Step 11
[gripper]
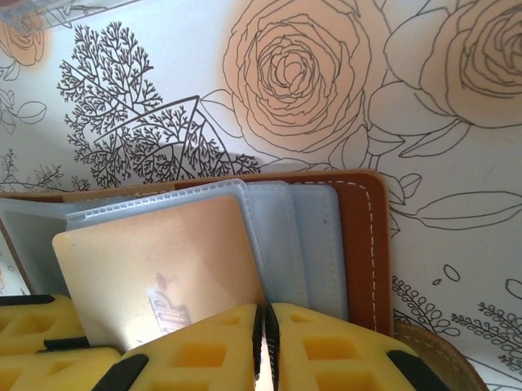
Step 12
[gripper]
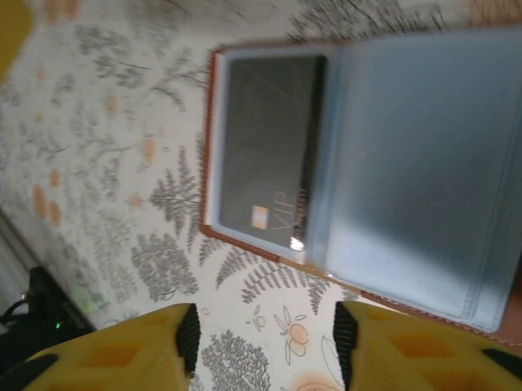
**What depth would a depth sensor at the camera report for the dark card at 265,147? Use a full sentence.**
The camera's distance to the dark card at 265,147 comes out to 5.9 inches.

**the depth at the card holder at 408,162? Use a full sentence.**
Relative to the camera, the card holder at 408,162 sits at a depth of 4.5 inches.

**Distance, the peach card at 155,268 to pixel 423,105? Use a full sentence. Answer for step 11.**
The Euclidean distance from the peach card at 155,268 to pixel 423,105 measures 3.1 inches.

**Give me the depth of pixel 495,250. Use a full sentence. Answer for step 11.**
The range from the camera to pixel 495,250 is 2.7 inches.

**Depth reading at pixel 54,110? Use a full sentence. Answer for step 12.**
The estimated depth of pixel 54,110 from the camera is 12.2 inches.

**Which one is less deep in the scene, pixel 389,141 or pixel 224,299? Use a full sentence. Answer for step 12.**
In the comparison between pixel 389,141 and pixel 224,299, the closer to the camera is pixel 389,141.

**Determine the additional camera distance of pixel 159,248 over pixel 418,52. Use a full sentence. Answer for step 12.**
Behind pixel 418,52, at a greater camera distance, sits pixel 159,248, by 4.7 inches.

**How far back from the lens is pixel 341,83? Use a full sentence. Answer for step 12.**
The range from the camera to pixel 341,83 is 4.9 inches.

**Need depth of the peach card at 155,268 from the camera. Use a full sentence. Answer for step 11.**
The depth of the peach card at 155,268 is 3.5 inches.

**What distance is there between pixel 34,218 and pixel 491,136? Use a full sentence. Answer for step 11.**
Taking depth into account, pixel 34,218 and pixel 491,136 are 5.3 inches apart.

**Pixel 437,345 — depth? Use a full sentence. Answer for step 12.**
As far as I can tell, pixel 437,345 is 2.6 inches from the camera.

